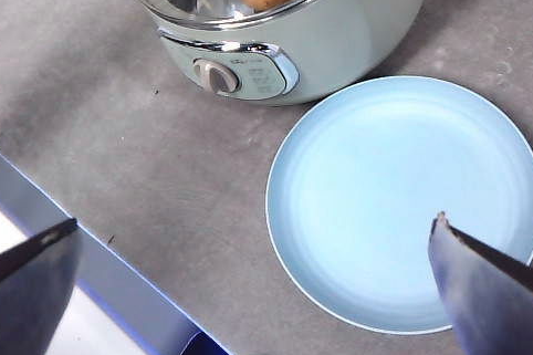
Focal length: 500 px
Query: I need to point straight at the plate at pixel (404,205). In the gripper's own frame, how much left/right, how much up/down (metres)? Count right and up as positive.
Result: [0.115, -0.119]
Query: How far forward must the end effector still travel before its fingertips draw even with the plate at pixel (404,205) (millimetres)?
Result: 227
